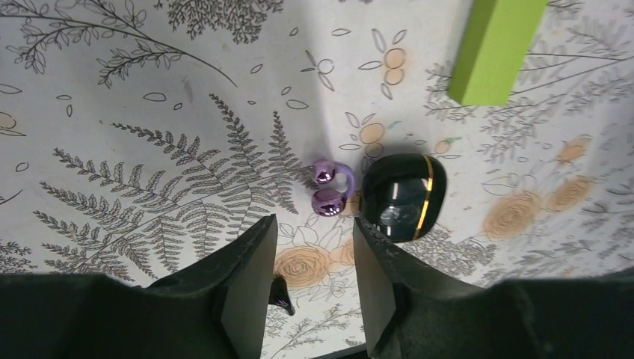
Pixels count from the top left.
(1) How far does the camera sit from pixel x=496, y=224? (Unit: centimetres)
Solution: 21.9 cm.
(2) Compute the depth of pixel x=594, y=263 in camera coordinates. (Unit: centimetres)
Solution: 27.3 cm.
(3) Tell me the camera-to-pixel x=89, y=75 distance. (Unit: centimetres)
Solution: 12.4 cm.
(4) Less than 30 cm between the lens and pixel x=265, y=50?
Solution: Yes.
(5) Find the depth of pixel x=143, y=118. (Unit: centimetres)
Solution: 13.7 cm.
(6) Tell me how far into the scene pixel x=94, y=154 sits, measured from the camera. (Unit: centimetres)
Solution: 14.1 cm.
